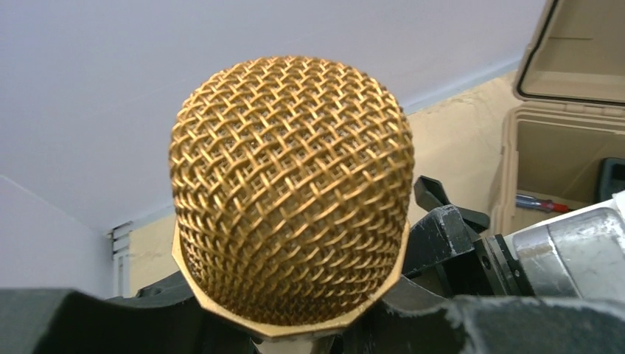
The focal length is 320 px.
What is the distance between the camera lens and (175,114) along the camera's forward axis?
52.4 cm

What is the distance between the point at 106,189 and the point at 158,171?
98mm

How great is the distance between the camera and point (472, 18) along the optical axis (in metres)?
0.60

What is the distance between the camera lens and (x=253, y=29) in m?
0.47

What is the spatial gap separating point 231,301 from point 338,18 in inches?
20.61

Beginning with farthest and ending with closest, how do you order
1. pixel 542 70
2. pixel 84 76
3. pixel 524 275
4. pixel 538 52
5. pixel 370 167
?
pixel 84 76 > pixel 542 70 > pixel 538 52 > pixel 524 275 > pixel 370 167

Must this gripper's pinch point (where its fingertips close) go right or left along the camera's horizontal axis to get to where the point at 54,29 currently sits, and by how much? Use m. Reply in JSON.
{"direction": "left", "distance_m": 0.313}

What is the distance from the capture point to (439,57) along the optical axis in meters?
0.64

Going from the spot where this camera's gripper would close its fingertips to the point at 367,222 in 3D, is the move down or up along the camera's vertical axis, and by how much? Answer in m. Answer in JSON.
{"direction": "up", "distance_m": 0.017}

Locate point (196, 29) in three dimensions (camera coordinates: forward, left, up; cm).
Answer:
(44.1, 17.0, 21.0)

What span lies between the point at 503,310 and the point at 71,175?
664 mm

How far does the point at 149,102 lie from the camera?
49.3 cm

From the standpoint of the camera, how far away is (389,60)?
598 millimetres

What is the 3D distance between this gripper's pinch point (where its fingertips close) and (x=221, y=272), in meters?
0.09

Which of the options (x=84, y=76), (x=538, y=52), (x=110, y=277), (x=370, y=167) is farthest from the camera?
(x=110, y=277)

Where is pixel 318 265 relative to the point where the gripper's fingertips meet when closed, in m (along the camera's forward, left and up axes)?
(-0.094, -0.008, 0.010)

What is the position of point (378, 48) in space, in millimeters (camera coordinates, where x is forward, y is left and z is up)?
(569, -110, 237)

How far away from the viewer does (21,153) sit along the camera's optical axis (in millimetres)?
476

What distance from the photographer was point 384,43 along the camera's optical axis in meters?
0.57

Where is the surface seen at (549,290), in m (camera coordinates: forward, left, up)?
(0.135, -0.100, -0.047)

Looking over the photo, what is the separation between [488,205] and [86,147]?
26.34 inches

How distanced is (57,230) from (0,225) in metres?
0.10

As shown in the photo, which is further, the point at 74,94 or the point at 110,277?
the point at 110,277

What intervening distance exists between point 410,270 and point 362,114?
121mm

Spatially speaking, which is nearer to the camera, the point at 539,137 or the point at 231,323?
the point at 231,323

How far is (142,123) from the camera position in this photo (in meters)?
0.51

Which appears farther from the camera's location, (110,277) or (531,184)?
(110,277)
